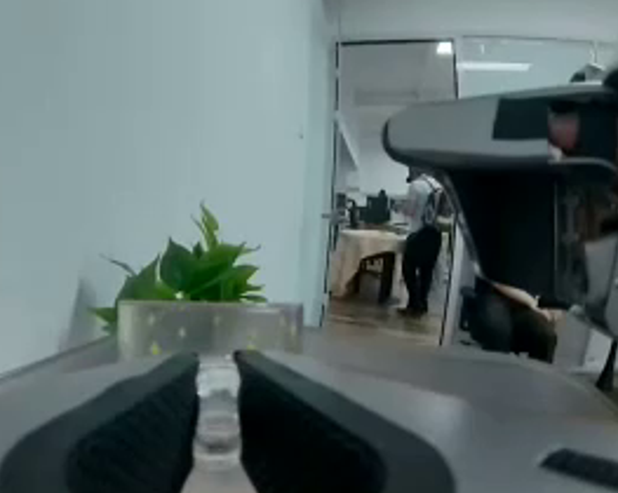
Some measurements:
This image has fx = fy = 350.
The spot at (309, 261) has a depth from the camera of 7.0 feet.
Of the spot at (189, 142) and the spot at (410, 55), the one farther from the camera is the spot at (410, 55).
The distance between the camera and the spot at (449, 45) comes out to 7.7 feet.
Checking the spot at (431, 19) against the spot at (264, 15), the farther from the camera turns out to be the spot at (431, 19).
